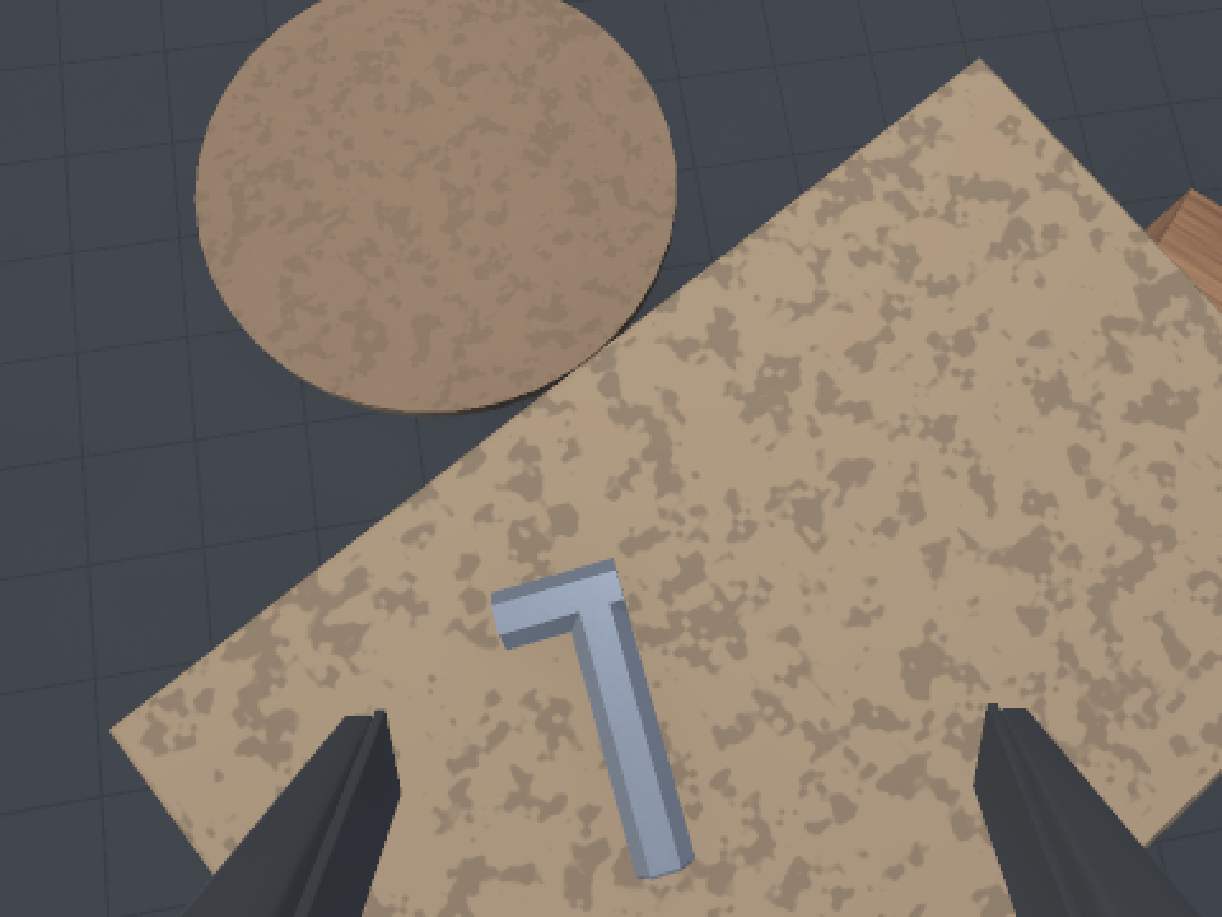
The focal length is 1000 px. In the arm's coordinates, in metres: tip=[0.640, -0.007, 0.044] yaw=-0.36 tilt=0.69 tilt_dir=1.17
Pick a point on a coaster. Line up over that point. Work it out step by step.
Coaster: pixel (436, 199)
Going straight down, the gripper lands at: (685, 738)
Gap right in the picture ≈ -0.047 m
Gap up in the picture ≈ 0.098 m
Picture right, in the arm's axes = (cos(yaw), sin(yaw)) = (cos(-0.36), sin(-0.36)) = (0.936, -0.352)
Picture up, in the arm's axes = (-sin(yaw), cos(yaw)) = (0.352, 0.936)
Move = gap right × picture right + gap up × picture up = -0.047 × (0.936, -0.352) + 0.098 × (0.352, 0.936) = (-0.009, 0.108) m
New position = tip + move = (0.640, -0.007) + (-0.009, 0.108) = (0.631, 0.101) m
Distance to move = √((-0.009)² + 0.108²) = 0.108 m
Lined up to begin with (within 0.02 m)? 0.108 ≥ 0.02, so no
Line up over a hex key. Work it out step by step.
Hex key: pixel (612, 701)
Going straight down, the gripper lands at: (685, 738)
Gap right in the picture ≈ -0.009 m
Gap up in the picture ≈ 0.004 m
Picture right, in the arm's axes = (cos(yaw), sin(yaw)) = (cos(-0.36), sin(-0.36)) = (0.936, -0.352)
Picture up, in the arm's axes = (-sin(yaw), cos(yaw)) = (0.352, 0.936)
Move = gap right × picture right + gap up × picture up = -0.009 × (0.936, -0.352) + 0.004 × (0.352, 0.936) = (-0.007, 0.007) m
New position = tip + move = (0.640, -0.007) + (-0.007, 0.007) = (0.633, 0.000) m
Distance to move = √((-0.007)² + 0.007²) = 0.010 m
Lined up to begin with (within 0.02 m)? 0.010 < 0.02, so yes
